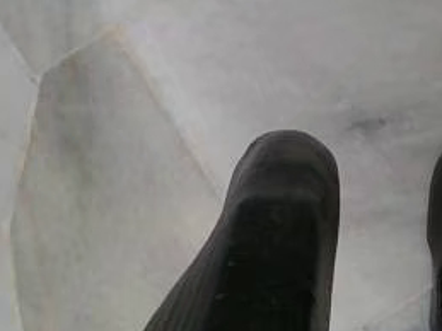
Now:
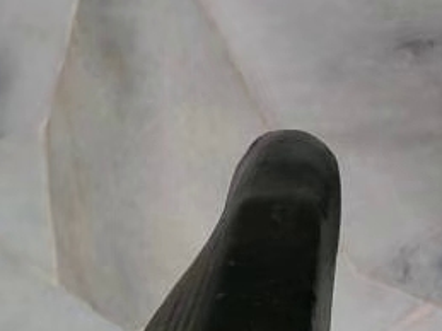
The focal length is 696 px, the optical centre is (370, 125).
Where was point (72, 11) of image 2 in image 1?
[32, 109]
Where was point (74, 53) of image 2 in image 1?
[35, 150]
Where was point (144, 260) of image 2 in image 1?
out of view
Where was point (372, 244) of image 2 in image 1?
[336, 324]
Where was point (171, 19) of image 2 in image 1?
[127, 112]
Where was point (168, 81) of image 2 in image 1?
[127, 172]
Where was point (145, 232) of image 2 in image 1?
[112, 323]
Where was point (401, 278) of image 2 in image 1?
out of view
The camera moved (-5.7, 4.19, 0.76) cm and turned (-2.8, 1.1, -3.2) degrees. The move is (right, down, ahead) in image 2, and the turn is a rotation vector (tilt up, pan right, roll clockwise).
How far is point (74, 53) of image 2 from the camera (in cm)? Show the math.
Same point in image 1: (35, 150)
Lens distortion: small
Corrected for the turn = (35, 150) rotated by (2.8, -1.1, 3.2) degrees = (18, 97)
Parallax in x = 18 - 74 = -56 px
Pixels from centre = 18 - 370 = -352 px
Depth = (focal length · move right - pixels from centre · move ahead) / parallax = (696 · (-5.7) - (-352) · 0.76) / (-56) = (-3967.2 - (-267.52)) / (-56) = -3699.68 / (-56) = 66.1 cm
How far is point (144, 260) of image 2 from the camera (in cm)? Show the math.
Same point in image 1: out of view, so can't triangulate
Depth by eye ≈ 67.9 cm
